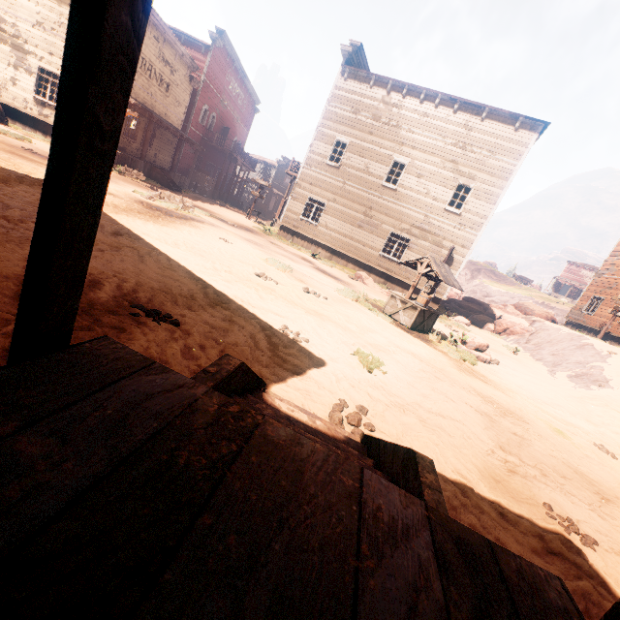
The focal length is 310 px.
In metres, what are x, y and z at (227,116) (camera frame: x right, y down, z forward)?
(-8.83, -20.61, 33.06)

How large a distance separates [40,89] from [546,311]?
116 ft

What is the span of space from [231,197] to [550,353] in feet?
106

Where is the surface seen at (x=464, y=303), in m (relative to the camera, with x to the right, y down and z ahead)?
(12.86, -0.52, 25.80)

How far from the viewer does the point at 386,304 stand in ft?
35.6

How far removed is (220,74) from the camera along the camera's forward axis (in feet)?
92.5

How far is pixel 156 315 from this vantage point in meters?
3.61

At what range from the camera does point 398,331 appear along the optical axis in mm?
8492

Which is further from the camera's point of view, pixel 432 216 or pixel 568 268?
pixel 568 268

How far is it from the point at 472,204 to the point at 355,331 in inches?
594

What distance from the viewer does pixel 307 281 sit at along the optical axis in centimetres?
987

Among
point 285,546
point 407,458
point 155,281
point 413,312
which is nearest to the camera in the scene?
point 285,546

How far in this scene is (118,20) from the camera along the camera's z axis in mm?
869

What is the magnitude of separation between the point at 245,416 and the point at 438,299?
19.4 m

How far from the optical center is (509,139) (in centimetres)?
1666

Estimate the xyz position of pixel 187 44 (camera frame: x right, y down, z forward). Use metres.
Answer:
(-9.99, -21.67, 25.27)

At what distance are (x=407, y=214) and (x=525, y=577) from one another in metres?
19.7

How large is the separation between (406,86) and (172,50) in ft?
51.7

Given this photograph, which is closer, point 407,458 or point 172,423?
point 172,423

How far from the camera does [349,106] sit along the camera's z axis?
763 inches

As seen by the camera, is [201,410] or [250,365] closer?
[201,410]

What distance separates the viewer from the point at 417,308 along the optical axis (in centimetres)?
998

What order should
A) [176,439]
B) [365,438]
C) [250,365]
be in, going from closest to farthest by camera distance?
1. [176,439]
2. [365,438]
3. [250,365]
